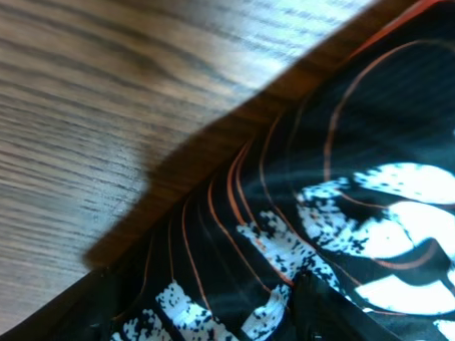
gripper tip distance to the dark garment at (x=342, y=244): 0.04 meters
